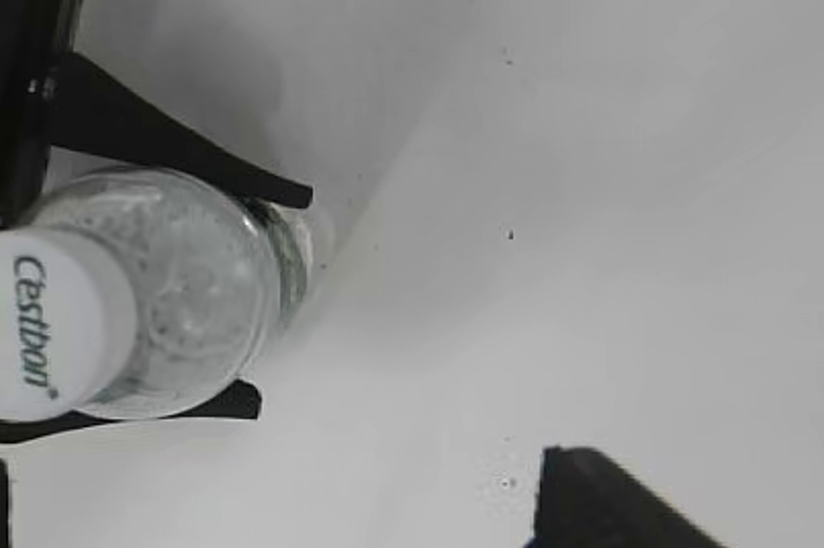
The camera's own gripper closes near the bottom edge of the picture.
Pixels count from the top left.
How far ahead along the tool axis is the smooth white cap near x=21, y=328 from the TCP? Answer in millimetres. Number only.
45

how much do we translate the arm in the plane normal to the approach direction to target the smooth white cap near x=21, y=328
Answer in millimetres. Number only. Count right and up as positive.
-39, 7

